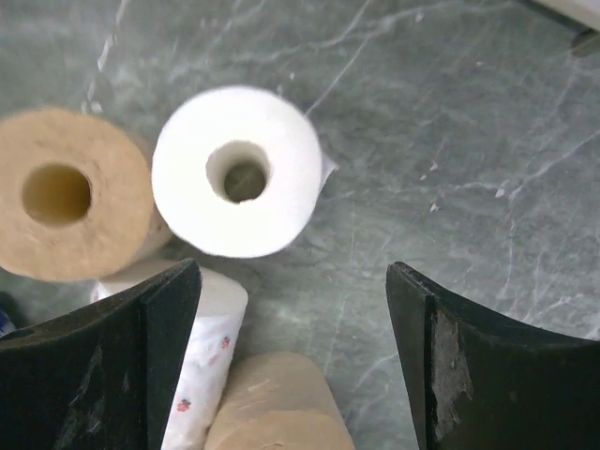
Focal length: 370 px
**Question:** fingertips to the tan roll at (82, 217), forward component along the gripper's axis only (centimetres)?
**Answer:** About 7.6cm

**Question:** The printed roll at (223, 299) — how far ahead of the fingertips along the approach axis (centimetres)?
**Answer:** About 4.6cm

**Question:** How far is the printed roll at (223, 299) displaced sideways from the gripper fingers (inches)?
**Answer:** 2.3in to the left

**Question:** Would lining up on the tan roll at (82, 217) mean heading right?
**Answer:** No

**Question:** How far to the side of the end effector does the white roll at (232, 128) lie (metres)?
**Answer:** 0.044m to the left

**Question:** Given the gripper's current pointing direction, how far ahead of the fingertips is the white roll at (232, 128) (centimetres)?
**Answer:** About 10.9cm

